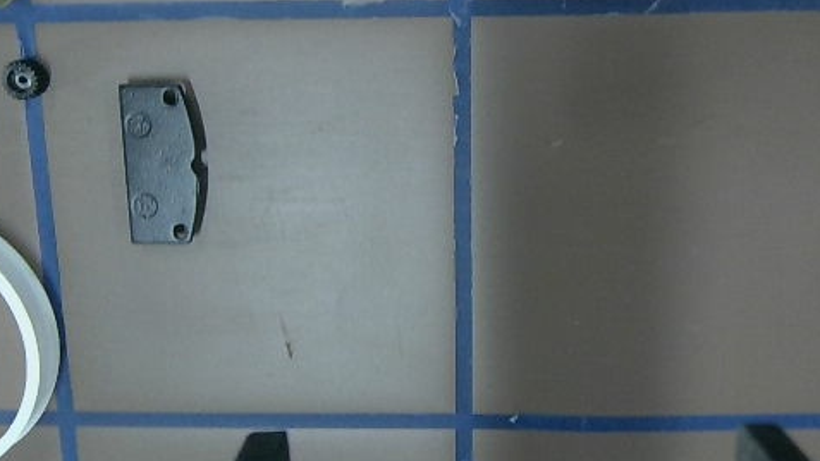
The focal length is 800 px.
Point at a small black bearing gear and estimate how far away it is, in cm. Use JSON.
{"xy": [26, 76], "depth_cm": 43.4}
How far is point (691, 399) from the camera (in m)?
0.463
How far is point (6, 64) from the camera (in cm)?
44.0
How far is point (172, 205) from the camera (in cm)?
43.9
